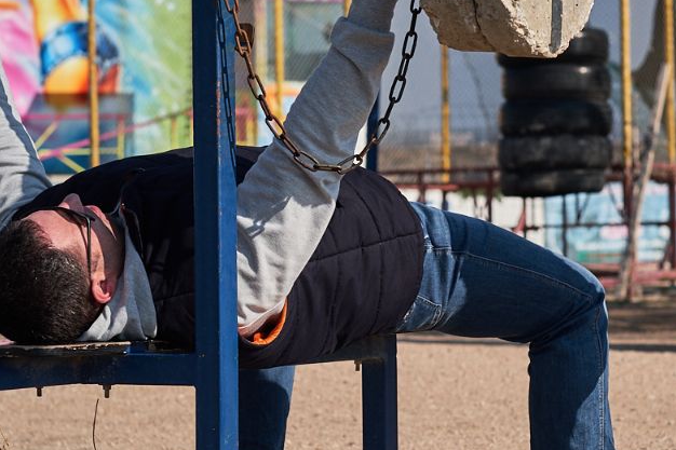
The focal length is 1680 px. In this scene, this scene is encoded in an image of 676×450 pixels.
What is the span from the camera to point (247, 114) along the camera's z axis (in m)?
19.4

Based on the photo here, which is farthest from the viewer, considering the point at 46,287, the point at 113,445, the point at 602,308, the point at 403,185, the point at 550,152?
the point at 403,185

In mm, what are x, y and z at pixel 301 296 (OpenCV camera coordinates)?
(-71, 140, 3298)

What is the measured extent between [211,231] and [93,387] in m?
4.83

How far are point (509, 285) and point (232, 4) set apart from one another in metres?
0.88

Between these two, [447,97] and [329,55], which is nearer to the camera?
[329,55]

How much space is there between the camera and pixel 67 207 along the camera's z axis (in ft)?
10.3

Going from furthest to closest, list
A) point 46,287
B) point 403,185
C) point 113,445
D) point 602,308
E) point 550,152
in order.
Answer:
point 403,185 → point 550,152 → point 113,445 → point 602,308 → point 46,287

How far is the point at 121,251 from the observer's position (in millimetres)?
3188

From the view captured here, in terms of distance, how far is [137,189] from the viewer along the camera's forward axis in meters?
3.32

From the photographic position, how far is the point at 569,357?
367 centimetres

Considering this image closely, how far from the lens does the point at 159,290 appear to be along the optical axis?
10.6 ft

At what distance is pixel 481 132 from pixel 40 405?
25.5ft

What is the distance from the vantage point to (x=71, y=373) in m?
3.21

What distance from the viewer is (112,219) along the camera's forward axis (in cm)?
322

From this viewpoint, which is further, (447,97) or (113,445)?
(447,97)

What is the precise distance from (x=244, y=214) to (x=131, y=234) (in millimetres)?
222

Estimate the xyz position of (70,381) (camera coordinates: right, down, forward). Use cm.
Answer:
(-51, 30, 323)

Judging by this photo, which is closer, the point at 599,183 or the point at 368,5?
the point at 368,5

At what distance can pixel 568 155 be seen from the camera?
13.0 m

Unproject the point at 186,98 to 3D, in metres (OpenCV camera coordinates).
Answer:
(-2.21, -1.84, 24.64)

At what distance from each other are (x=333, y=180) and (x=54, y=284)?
550 millimetres

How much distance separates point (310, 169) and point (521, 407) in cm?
408
